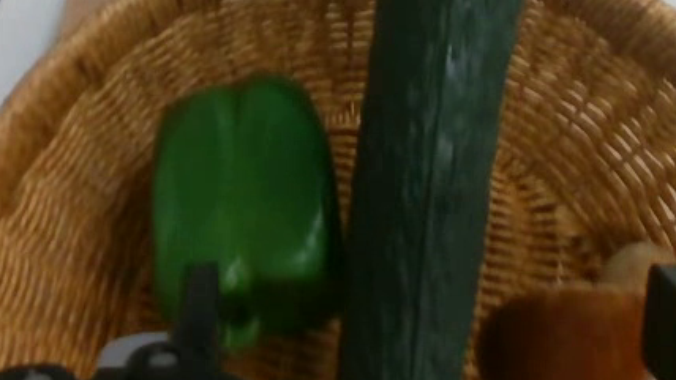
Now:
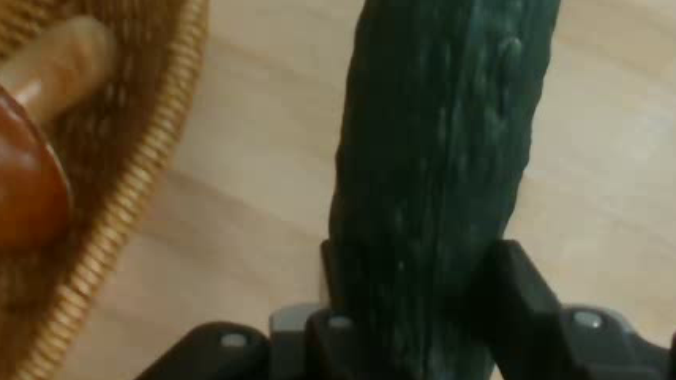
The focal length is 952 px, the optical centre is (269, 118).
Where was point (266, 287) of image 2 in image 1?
out of view
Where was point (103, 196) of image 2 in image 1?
out of view
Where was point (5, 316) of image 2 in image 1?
out of view
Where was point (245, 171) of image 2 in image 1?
out of view
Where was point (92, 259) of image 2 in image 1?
out of view
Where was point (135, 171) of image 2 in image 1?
out of view
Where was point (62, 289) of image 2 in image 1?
out of view
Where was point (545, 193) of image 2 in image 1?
out of view
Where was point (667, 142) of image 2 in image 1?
out of view
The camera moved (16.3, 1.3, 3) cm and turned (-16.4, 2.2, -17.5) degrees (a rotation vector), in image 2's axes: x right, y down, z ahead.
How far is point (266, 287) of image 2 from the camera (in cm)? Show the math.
In image 1: out of view, so can't triangulate
Depth by eye ≈ 31.3 cm
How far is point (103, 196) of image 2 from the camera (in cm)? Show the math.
In image 1: out of view, so can't triangulate
Depth by eye ≈ 24.4 cm
